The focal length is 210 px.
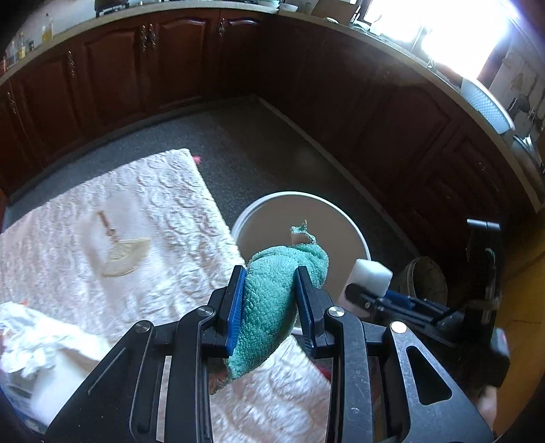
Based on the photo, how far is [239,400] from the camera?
14.1 centimetres

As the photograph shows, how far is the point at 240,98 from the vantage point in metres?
1.381

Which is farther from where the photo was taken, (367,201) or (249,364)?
(367,201)

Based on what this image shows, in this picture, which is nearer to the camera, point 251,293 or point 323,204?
point 251,293

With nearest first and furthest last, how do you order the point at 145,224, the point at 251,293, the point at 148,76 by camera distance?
1. the point at 251,293
2. the point at 145,224
3. the point at 148,76

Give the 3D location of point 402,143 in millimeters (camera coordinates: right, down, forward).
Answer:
(628, -380, 802)

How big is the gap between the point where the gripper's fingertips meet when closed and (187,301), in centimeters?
11.0

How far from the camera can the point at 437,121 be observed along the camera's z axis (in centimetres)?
59.9

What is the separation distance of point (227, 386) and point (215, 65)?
4.817ft

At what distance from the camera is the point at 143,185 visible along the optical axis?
0.248m

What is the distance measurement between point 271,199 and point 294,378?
308 mm

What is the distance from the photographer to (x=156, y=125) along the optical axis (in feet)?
3.682

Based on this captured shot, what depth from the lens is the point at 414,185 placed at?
850 mm

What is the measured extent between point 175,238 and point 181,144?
1059 mm

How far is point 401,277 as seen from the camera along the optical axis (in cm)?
72.4

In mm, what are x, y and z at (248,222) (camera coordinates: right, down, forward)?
(-39, -1, 385)

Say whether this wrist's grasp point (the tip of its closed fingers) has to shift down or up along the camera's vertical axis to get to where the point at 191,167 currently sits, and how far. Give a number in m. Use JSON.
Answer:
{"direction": "up", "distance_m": 0.115}

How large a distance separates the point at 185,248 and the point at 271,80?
1.443 meters

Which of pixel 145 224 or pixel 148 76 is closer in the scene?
pixel 145 224

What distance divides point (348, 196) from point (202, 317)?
1.162 m

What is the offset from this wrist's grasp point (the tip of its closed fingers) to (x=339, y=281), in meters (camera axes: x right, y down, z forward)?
(0.161, 0.100, 0.330)

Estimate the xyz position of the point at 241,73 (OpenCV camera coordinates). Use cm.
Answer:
(-19.9, -104.2, 117.9)

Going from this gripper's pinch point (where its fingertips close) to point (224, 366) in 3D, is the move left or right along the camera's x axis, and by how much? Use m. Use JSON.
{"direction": "left", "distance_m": 0.020}

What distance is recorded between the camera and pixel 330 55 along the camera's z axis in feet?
2.695

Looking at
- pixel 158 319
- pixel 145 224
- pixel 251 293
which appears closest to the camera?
pixel 251 293

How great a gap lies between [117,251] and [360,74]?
1.143 meters

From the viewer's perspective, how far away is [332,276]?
49.3 cm
